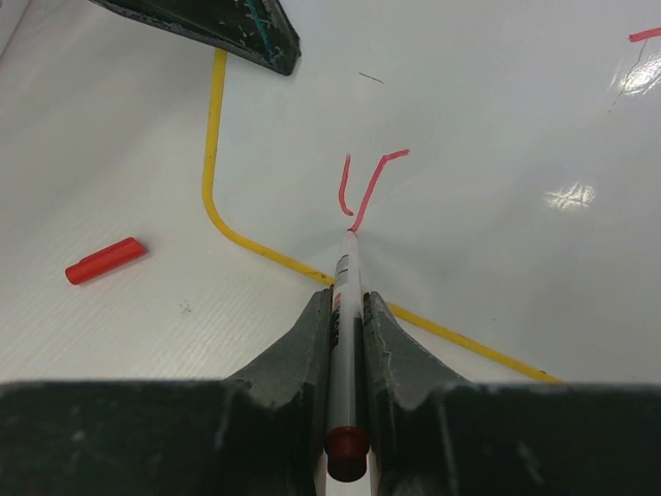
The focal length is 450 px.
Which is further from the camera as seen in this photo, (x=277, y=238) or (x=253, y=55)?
(x=277, y=238)

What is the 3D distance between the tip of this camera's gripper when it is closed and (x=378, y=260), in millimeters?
86

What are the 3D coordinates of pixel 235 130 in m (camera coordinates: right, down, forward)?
(-0.048, -0.059, 0.229)

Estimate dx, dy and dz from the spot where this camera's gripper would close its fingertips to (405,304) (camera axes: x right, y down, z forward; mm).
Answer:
(34, 13, 87)

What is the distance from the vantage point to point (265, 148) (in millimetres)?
228

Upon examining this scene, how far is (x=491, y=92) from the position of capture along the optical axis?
0.178m

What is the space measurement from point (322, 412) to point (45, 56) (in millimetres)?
343

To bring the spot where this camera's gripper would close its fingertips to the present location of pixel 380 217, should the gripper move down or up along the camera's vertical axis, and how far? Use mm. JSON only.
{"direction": "up", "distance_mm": 32}

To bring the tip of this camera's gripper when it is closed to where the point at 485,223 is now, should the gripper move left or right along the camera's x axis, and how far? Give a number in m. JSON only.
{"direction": "right", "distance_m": 0.066}

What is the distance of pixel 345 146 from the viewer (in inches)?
8.34

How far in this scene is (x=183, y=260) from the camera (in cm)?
26.5

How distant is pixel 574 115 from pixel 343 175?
0.340ft

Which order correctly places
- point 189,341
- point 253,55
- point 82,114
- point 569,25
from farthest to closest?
point 82,114
point 189,341
point 253,55
point 569,25

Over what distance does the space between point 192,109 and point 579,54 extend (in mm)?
234

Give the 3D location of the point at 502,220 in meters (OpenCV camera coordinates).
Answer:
(0.078, -0.012, 0.199)

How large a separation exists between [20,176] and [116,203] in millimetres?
64

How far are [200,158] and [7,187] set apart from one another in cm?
11.7

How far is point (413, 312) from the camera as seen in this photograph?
0.237m

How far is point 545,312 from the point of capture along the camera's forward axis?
0.210 meters

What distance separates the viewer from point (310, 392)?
0.240 feet

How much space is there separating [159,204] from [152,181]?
17 mm

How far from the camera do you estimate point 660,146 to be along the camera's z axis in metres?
0.165

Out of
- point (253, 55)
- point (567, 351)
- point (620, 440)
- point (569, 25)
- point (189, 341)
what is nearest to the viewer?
point (620, 440)

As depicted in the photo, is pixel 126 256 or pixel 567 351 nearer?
pixel 567 351

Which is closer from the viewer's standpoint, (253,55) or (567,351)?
(253,55)

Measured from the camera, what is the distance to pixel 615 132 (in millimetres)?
168

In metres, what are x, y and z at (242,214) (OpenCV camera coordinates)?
(-0.049, -0.019, 0.253)
